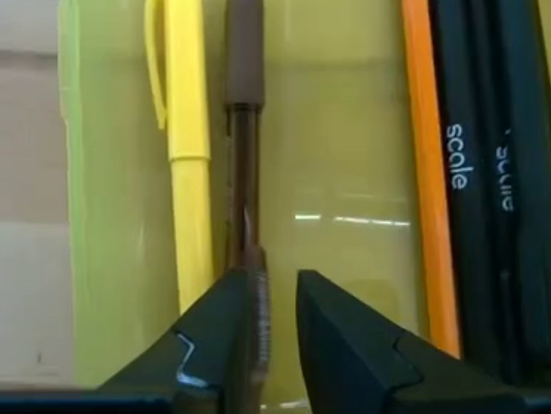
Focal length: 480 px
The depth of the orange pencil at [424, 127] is 14.2 centimetres.
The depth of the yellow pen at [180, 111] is 12.6 centimetres.
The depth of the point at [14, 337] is 12.7 centimetres.
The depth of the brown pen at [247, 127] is 13.1 centimetres.
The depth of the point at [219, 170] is 13.6 centimetres.
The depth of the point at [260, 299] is 12.1 centimetres.
